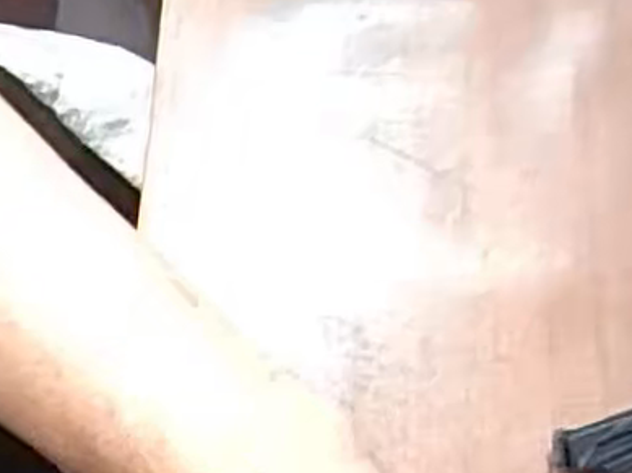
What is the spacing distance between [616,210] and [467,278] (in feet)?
0.17

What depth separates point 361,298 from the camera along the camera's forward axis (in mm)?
304

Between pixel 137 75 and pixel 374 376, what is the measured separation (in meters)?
0.17

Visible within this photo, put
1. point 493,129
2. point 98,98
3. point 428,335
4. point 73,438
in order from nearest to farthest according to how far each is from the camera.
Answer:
1. point 73,438
2. point 428,335
3. point 493,129
4. point 98,98

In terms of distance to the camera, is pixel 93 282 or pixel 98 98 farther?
pixel 98 98

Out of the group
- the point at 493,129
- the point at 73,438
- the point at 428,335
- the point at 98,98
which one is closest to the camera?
the point at 73,438

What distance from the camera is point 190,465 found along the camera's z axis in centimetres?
23.5

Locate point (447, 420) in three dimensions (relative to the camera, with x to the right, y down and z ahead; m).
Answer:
(0.035, 0.049, 0.291)

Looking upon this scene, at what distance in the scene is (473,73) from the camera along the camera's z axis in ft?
1.10

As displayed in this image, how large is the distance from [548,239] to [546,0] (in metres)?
0.08

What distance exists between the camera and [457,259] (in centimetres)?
31.4

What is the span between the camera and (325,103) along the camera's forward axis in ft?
1.10

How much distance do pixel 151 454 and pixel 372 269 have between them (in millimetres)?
95

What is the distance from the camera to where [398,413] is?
289mm

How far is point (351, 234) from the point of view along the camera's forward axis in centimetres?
31.4

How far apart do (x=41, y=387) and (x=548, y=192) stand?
0.16m

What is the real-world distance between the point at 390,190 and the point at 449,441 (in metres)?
0.08

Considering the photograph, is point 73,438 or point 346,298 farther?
point 346,298

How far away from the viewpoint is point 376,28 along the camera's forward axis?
1.123 ft

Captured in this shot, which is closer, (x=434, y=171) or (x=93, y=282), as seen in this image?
(x=93, y=282)

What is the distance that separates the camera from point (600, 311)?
307mm

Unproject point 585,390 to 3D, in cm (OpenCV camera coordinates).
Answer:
(7.3, 4.2, 29.6)

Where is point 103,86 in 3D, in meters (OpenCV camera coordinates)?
(-0.078, -0.055, 0.408)
